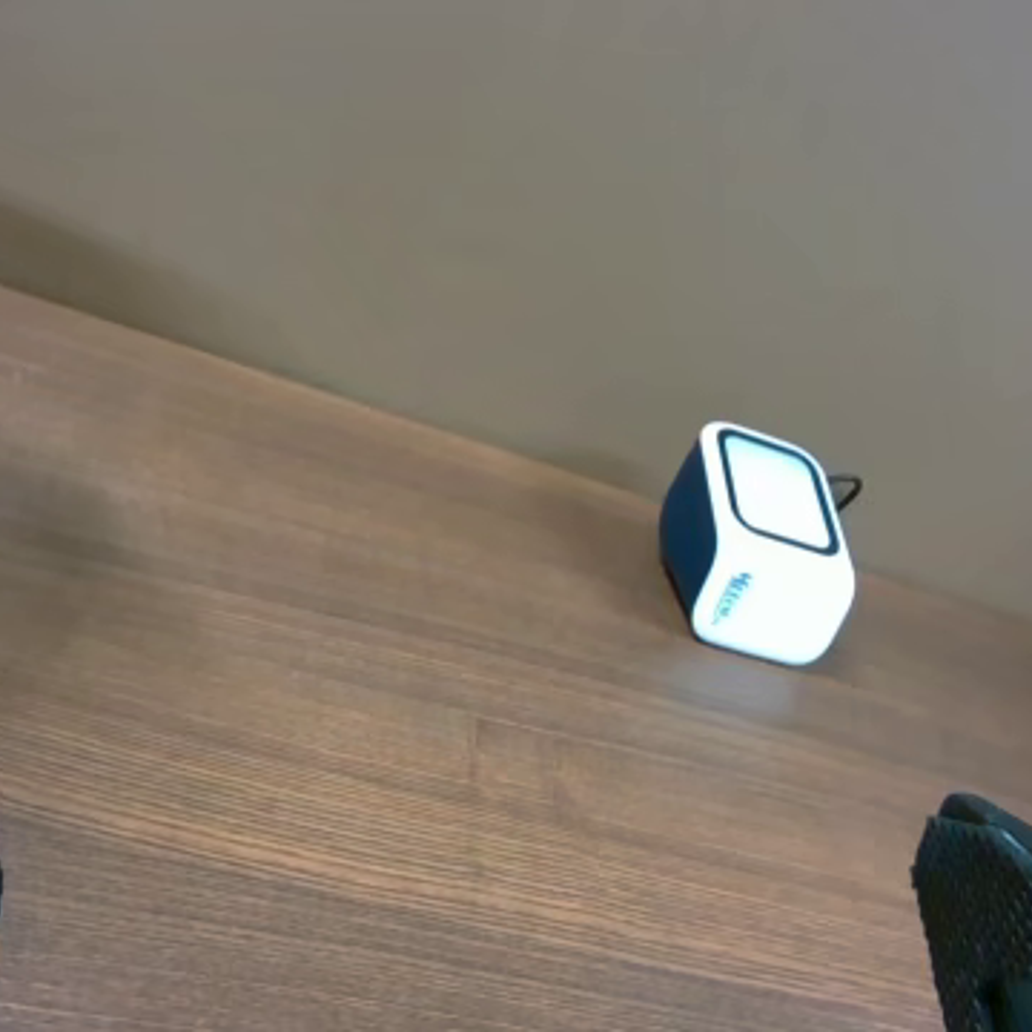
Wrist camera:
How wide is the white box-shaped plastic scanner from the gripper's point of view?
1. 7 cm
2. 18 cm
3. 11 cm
3. 11 cm
